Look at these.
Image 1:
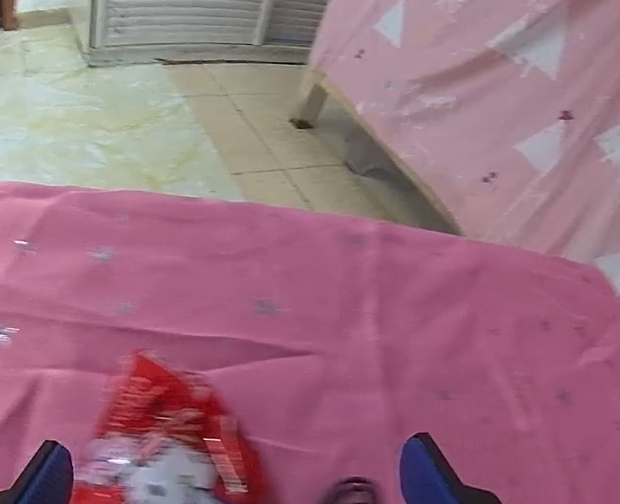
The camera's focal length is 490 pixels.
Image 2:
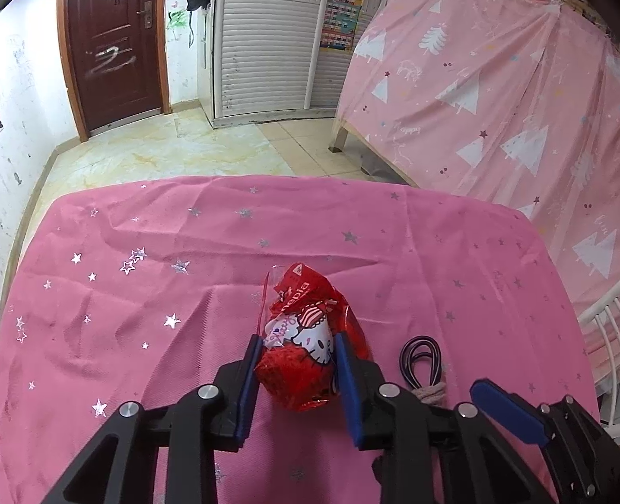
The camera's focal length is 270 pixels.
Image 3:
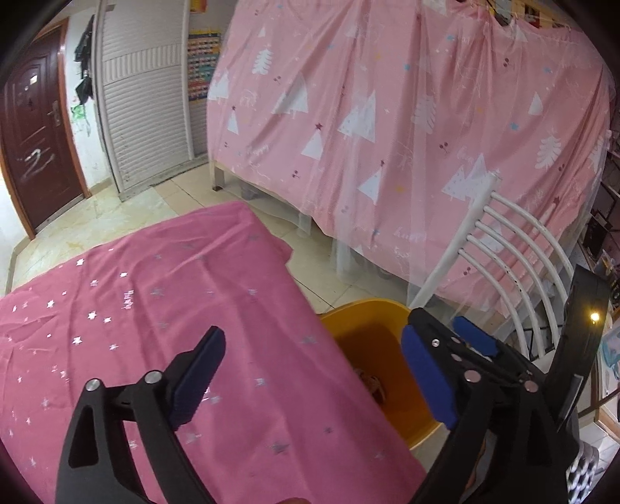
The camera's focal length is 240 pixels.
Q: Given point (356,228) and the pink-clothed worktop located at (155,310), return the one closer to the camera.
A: pink-clothed worktop located at (155,310)
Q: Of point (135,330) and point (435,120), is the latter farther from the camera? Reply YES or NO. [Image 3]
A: YES.
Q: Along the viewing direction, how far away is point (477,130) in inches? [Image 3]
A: 24.5
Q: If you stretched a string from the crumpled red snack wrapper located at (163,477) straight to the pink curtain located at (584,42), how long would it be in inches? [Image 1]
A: 49.2
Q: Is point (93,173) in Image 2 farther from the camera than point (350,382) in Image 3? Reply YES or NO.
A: YES.
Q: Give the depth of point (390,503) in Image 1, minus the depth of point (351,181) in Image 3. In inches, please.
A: -30.5
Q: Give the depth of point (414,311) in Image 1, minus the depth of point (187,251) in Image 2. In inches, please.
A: 3.4
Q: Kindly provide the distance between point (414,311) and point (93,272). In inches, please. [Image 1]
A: 6.3
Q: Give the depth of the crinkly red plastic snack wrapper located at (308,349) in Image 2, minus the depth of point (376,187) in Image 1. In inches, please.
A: -62.9
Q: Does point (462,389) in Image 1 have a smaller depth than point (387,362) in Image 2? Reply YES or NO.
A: NO.
